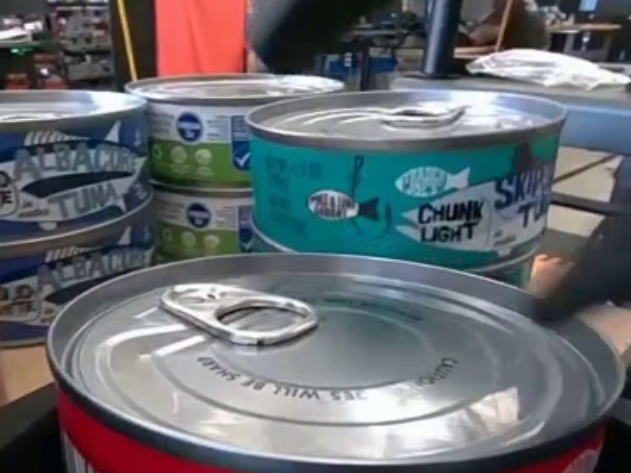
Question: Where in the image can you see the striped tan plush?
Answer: I can't answer that: there isn't a striped tan plush in the photo.

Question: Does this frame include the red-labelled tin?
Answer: yes

